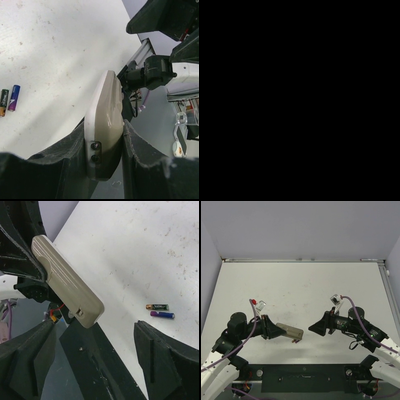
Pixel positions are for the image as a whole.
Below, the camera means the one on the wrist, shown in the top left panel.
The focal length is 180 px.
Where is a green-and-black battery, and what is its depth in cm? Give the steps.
Location: (3, 102)
Endpoints: (1, 116), (6, 89)
Size in pixels = √((6 - 1)² + (116 - 89)²) = 27 px
Real size ≈ 4.3 cm
Depth = focal length · real size / size in pixels = 180 · 4.3 / 27 = 28.7 cm
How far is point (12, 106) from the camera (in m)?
0.283
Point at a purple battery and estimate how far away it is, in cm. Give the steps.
Location: (13, 98)
Endpoints: (11, 111), (17, 85)
Size in pixels = √((17 - 11)² + (111 - 85)²) = 27 px
Real size ≈ 4.4 cm
Depth = focal length · real size / size in pixels = 180 · 4.4 / 27 = 29.3 cm
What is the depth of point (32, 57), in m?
0.336
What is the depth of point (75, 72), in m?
0.416
